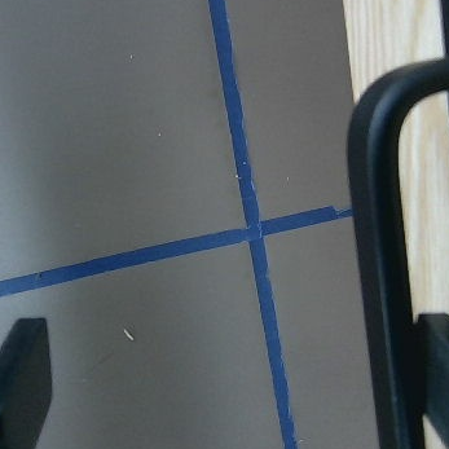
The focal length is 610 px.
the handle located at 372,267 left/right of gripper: right
